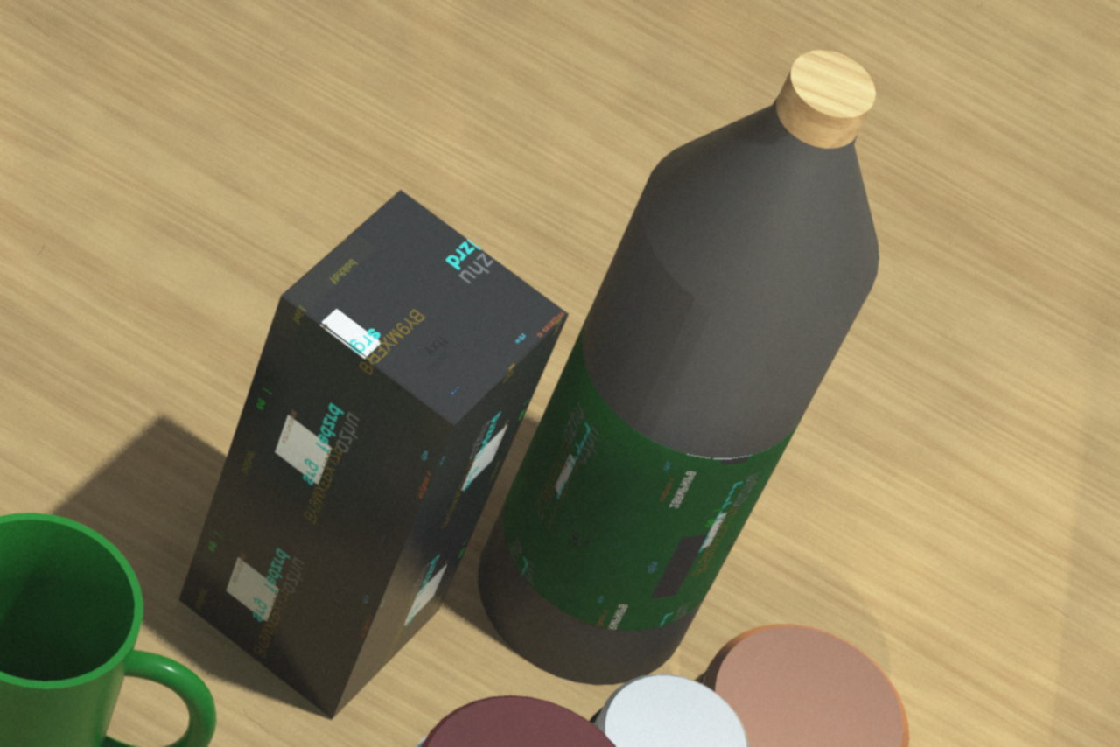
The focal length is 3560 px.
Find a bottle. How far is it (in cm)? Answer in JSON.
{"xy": [686, 382], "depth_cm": 125.9}
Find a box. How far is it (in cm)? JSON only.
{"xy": [367, 450], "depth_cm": 125.3}
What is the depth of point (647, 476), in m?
1.301
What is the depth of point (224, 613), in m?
1.364
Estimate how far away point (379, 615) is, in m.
1.314
